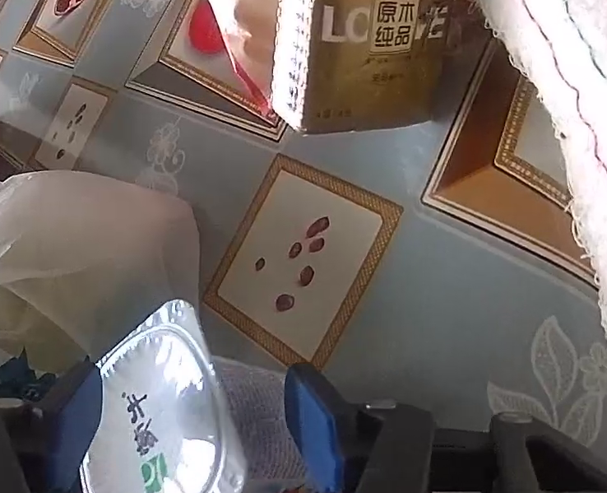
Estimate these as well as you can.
The distance between the lens and the point at column 402, row 253 is 19.9 cm.
The estimated depth of the point at column 521, row 160 from the camera is 18.2 cm.
Comparing how far the point at column 516, row 387 and the point at column 13, row 253 are from the camera, the farther is the point at column 13, row 253.
The photo places the point at column 336, row 310 at a depth of 20.7 cm.
Between the point at column 516, row 387 and the point at column 402, row 253, the distance is 5.9 cm.
